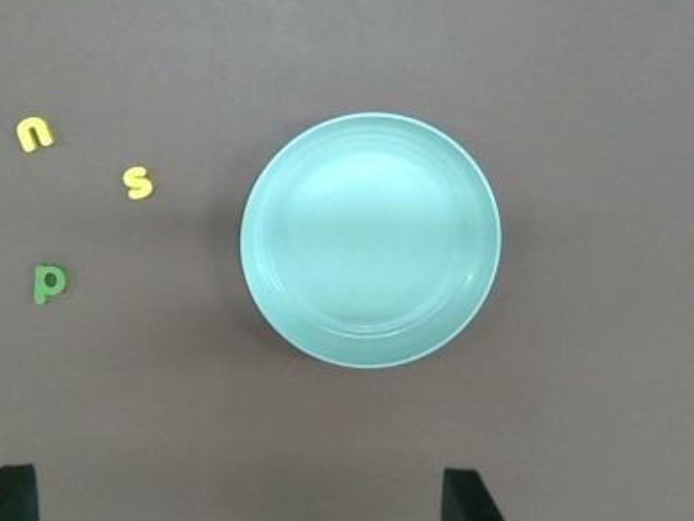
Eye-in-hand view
The physical width of the green plate at (369, 228) comes out to 20 centimeters.
The z-distance from the camera to the green plate at (369, 228) is 54 centimeters.
